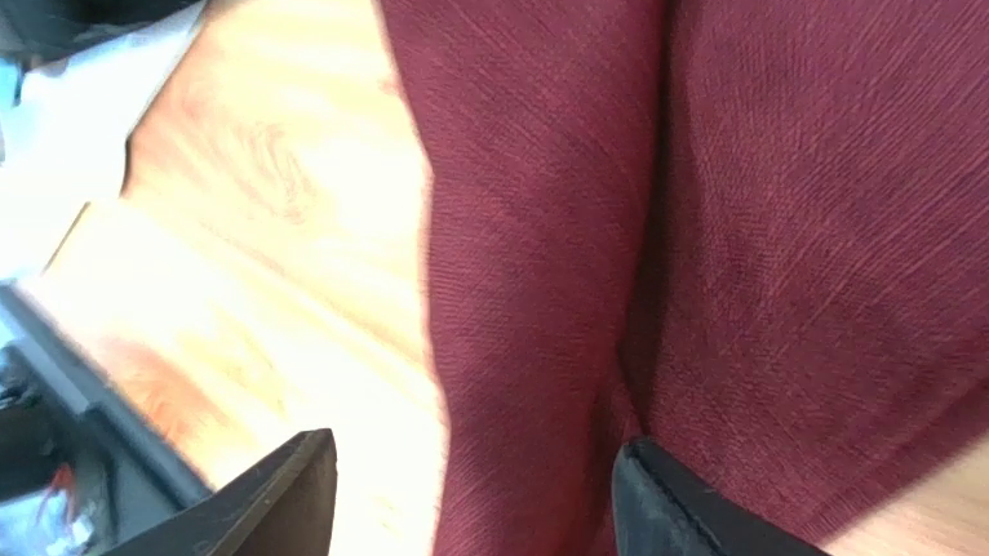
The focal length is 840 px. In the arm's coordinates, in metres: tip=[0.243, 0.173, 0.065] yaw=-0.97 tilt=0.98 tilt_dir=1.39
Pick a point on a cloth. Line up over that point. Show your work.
Cloth: pixel (860, 134)
Going straight down, the gripper lands at: (595, 400)
Gap right in the picture ≈ 0.043 m
Gap up in the picture ≈ 0.053 m
Picture right, in the arm's axes = (cos(yaw), sin(yaw)) = (cos(-0.97), sin(-0.97)) = (0.565, -0.825)
Picture up, in the arm's axes = (-sin(yaw), cos(yaw)) = (0.825, 0.565)
Move = gap right × picture right + gap up × picture up = 0.043 × (0.565, -0.825) + 0.053 × (0.825, 0.565) = (0.068, -0.006) m
New position = tip + move = (0.243, 0.173) + (0.068, -0.006) = (0.311, 0.167) m
Distance to move = √(0.068² + (-0.006)²) = 0.068 m
Lined up to begin with (within 0.02 m)? 0.068 ≥ 0.02, so no
